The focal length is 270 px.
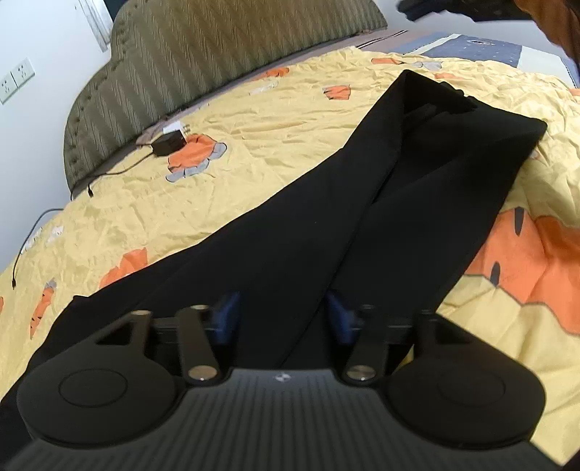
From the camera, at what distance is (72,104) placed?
2.200 feet

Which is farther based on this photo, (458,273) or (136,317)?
(458,273)

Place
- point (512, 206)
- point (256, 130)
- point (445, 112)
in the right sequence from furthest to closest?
point (256, 130) > point (445, 112) > point (512, 206)

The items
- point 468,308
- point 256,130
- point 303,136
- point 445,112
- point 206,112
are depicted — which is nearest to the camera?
point 468,308

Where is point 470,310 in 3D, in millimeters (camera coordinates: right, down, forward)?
(103, 43, 120)

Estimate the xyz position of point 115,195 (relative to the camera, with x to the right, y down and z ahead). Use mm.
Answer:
(-292, -64, 392)

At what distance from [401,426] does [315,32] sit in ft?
5.10

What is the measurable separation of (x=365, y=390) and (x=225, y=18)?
126.6cm

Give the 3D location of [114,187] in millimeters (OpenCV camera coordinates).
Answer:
(-323, -85, 426)

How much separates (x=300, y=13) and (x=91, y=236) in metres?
1.37

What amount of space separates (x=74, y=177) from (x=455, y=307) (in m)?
1.12

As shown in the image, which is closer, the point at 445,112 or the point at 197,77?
the point at 445,112

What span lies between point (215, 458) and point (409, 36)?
62.94 inches

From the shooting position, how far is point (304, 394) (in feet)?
0.18

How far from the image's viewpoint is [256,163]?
302 millimetres

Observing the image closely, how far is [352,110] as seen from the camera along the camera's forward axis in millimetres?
315

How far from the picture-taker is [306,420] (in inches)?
1.79

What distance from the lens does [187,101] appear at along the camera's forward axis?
94.2 cm

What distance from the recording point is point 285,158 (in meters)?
0.29

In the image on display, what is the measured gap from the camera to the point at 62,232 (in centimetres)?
39.3

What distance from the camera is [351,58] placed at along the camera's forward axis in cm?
57.4

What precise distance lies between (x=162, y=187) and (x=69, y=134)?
773 millimetres

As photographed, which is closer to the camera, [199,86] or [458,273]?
[458,273]
